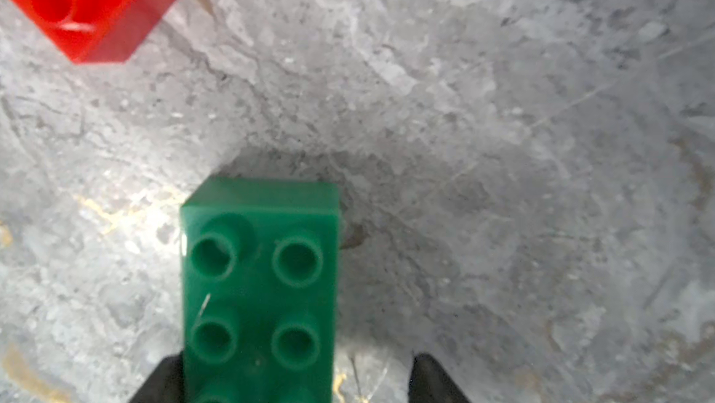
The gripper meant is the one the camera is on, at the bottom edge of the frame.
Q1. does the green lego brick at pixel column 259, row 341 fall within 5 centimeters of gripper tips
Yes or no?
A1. Yes

